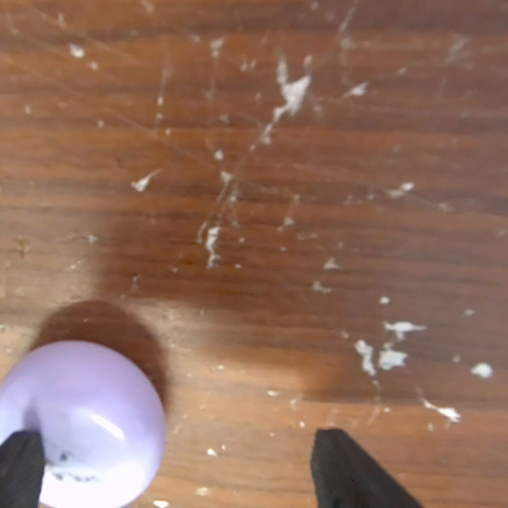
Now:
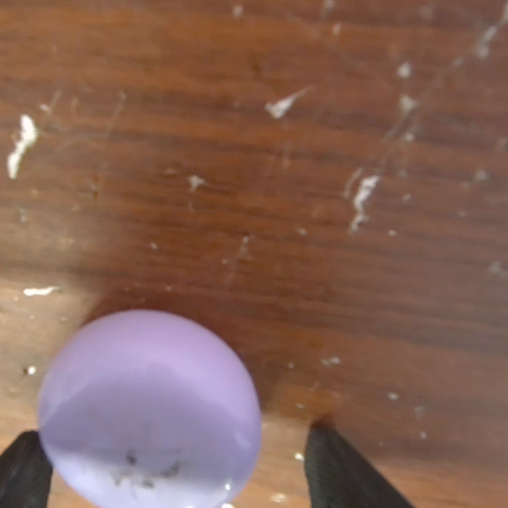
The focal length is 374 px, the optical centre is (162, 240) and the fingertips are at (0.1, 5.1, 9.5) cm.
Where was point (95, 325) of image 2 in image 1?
[29, 354]
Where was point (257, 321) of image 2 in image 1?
[156, 341]
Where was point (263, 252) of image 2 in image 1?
[149, 287]
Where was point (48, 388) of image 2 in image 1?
out of view
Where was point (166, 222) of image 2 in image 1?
[75, 270]
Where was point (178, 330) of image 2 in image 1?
[90, 353]
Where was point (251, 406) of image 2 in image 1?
[157, 410]
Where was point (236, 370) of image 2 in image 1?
[142, 382]
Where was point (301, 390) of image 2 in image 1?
[200, 394]
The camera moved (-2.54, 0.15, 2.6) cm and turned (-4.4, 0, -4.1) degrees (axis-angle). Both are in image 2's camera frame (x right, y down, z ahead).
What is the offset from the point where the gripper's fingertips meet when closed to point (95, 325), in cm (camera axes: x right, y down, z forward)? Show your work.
Match in image 1: (29, 354)
Lens distortion: small
Corrected for the turn = (29, 354) rotated by (4.4, 0, 4.1) degrees = (25, 314)
Disparity in x = 25 - 95 = -70 px
Pixels from centre = 25 - 162 = -137 px
Depth = (focal length * move right - pixels from centre * move ahead) / disparity = (374 * (-2.54) - (-137) * 2.6) / (-70) = (-949.96 - (-356.2)) / (-70) = -593.76 / (-70) = 8.5 cm
Right of the camera = (x - centre x) * depth / focal length = (95 - 162) * 8.5 / 374 = -1.5 cm
Down from the camera = (y - centre y) * depth / focal length = (325 - 240) * 8.5 / 374 = 1.9 cm
Offset = (right, down, depth) - fingertips = (-1.5, 1.9, 8.5) - (0.1, 5.1, 9.5) = (-1.6, -3.2, -1.0) cm
Would the fingertips close on that exact spot? no
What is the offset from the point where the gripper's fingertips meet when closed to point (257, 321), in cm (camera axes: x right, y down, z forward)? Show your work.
Match in image 1: (156, 341)
Lens distortion: small
Corrected for the turn = (156, 341) rotated by (4.4, 0, 4.1) degrees = (150, 310)
Disparity in x = 150 - 257 = -107 px
Pixels from centre = 150 - 162 = -12 px
Depth = (focal length * move right - pixels from centre * move ahead) / disparity = (374 * (-2.54) - (-12) * 2.6) / (-107) = (-949.96 - (-31.2)) / (-107) = -918.76 / (-107) = 8.6 cm
Right of the camera: about 2.2 cm
Down from the camera: about 1.7 cm
Offset = (right, down, depth) - fingertips = (2.2, 1.7, 8.6) - (0.1, 5.1, 9.5) = (2.1, -3.4, -0.9) cm
Would the fingertips close on that exact spot? no
